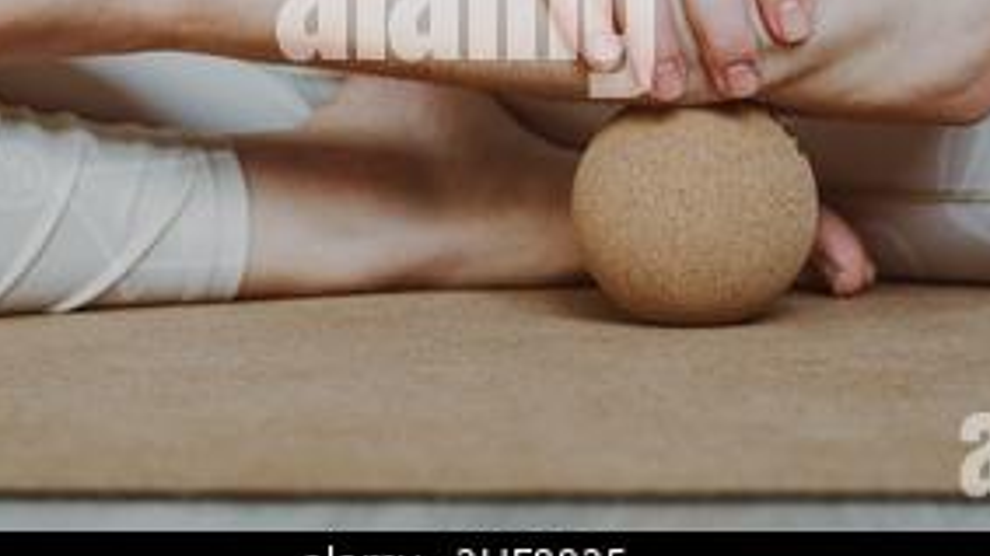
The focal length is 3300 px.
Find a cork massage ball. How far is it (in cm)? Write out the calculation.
Position in the image: (694, 215)
Edge pixels: (575, 218), (816, 211)
Size in pixels = √((816 - 575)² + (218 - 211)²) = 241 px
True size ≈ 7.0 cm
Depth = focal length × true size / size in pixels = 3300 × 7.0 / 241 = 95.9 cm
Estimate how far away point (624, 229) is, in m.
0.96
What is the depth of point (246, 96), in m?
1.11
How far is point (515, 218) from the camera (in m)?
1.08
